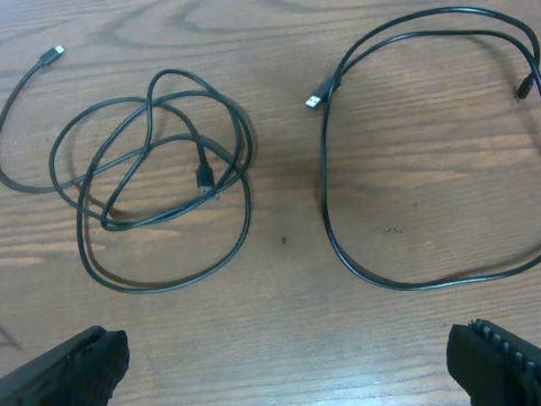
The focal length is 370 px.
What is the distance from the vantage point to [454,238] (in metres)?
0.307

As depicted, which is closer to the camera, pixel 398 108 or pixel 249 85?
pixel 398 108

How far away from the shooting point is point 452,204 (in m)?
0.316

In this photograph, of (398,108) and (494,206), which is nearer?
(494,206)

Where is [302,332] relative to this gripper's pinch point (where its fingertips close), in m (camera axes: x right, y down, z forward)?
(0.023, 0.074, 0.208)

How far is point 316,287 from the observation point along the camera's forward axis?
1.026ft

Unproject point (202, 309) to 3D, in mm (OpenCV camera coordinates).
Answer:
(-59, 93, 321)

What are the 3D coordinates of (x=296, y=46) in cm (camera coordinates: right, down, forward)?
(2.9, -16.6, 38.8)

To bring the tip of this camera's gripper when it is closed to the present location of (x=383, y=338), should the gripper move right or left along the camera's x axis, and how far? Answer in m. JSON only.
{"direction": "right", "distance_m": 0.088}

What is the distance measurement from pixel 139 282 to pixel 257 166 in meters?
0.152

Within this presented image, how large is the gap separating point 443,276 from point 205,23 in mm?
361

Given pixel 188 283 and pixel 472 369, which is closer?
pixel 472 369

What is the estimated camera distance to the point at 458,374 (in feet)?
0.286

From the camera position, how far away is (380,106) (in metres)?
0.354

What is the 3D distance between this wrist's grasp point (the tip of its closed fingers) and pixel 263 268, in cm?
23.0

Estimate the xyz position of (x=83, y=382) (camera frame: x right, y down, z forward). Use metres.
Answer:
(-0.040, 0.039, 0.080)

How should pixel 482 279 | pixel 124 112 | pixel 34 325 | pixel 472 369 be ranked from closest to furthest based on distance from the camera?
pixel 472 369 → pixel 482 279 → pixel 34 325 → pixel 124 112

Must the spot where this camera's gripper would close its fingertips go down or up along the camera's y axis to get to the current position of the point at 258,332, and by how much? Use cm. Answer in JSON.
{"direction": "down", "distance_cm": 7.5}

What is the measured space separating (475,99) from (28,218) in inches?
17.81

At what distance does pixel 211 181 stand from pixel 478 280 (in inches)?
9.88

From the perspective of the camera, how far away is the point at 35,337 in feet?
1.100

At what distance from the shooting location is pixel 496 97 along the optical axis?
0.339 metres

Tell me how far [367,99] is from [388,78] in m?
0.032

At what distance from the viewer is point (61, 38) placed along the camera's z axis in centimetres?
43.6

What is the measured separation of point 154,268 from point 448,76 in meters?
0.338

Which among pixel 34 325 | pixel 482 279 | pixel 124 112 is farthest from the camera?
pixel 124 112

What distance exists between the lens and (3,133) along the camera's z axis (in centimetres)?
40.7
